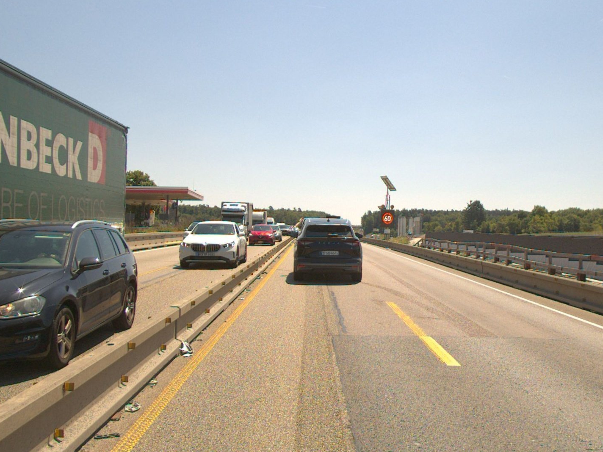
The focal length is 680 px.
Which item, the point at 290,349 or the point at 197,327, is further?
the point at 197,327

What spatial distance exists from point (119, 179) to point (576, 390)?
14.9 metres

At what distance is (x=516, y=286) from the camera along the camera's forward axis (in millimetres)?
18198

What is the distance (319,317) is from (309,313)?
42cm

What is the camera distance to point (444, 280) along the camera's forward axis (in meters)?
19.0

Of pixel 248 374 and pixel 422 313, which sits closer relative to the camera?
pixel 248 374

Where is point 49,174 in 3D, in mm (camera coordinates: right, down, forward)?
(-5026, -982, 13917)

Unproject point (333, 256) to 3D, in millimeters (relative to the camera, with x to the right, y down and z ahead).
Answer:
(777, 717, 16854)

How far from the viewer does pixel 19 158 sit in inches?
490

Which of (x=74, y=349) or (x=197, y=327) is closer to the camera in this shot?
(x=74, y=349)

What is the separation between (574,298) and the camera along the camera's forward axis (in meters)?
14.4

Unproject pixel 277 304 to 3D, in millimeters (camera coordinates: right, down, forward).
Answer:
(-442, 1409, 12893)

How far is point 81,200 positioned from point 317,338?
28.6 ft

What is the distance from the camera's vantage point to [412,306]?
41.8 feet

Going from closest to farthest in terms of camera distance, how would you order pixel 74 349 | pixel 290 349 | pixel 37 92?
pixel 74 349
pixel 290 349
pixel 37 92

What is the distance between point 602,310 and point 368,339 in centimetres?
627

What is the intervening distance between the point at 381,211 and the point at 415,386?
5954cm

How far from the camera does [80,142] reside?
1573 centimetres

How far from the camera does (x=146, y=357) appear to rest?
6.61m

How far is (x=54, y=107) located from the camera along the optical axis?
14.1 m

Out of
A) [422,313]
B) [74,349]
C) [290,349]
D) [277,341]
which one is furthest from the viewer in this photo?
[422,313]

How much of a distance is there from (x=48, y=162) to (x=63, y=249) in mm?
4331

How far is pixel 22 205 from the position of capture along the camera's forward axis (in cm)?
1268
